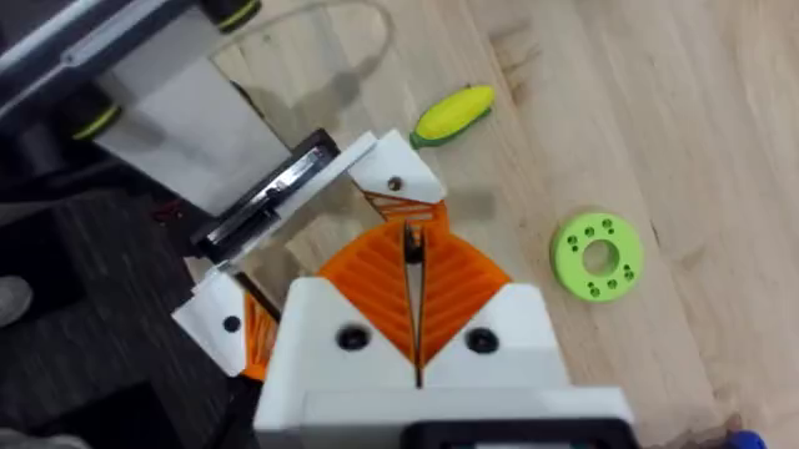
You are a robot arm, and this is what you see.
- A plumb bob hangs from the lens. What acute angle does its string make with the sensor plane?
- 84°
